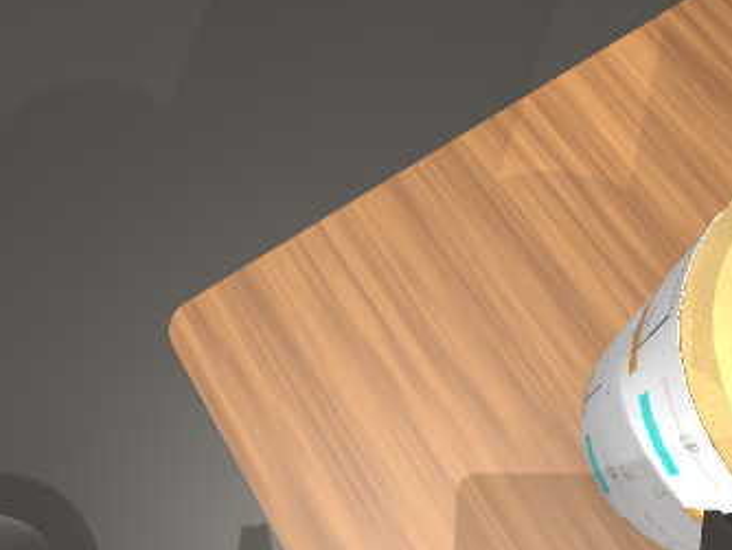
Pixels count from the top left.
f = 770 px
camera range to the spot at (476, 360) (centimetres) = 23.8
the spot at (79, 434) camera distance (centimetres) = 24.5
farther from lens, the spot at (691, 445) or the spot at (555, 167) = spot at (555, 167)
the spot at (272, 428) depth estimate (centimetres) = 23.8
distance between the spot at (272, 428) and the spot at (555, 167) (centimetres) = 12.5
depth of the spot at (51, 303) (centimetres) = 26.0
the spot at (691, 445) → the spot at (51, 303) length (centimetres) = 20.7
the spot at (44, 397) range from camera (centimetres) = 25.0
